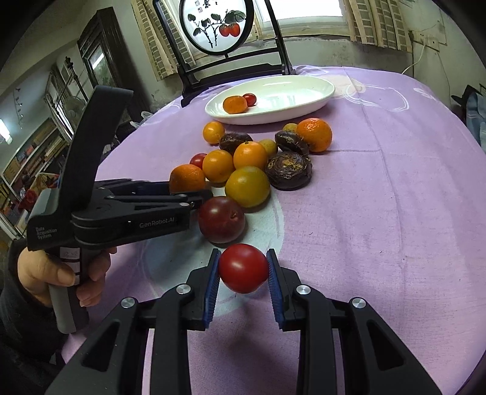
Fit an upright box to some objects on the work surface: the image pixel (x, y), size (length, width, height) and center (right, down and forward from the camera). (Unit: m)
dark brown mushroom: [287, 170]; [0.042, 0.034, 0.022]; [0.045, -0.023, 0.178] m

